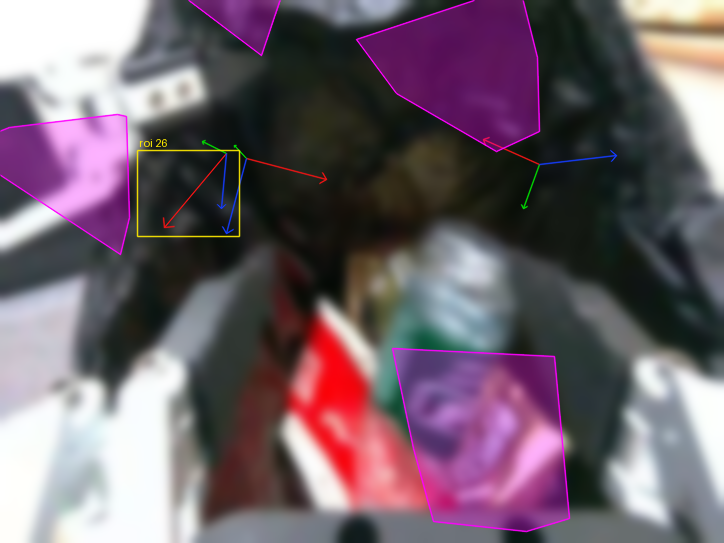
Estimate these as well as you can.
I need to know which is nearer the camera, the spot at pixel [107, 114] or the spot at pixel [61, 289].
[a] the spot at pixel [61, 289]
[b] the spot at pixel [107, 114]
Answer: b
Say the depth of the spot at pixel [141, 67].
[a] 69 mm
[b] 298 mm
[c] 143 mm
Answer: c
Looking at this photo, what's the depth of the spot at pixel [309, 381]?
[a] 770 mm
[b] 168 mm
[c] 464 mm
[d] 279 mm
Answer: d
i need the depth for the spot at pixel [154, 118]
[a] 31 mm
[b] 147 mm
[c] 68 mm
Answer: b
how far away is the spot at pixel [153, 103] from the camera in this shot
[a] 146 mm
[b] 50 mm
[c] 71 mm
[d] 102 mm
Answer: a
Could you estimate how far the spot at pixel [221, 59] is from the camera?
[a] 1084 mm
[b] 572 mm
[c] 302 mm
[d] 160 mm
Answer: d
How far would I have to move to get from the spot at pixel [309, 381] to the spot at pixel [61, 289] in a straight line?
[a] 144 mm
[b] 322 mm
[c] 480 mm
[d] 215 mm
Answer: c
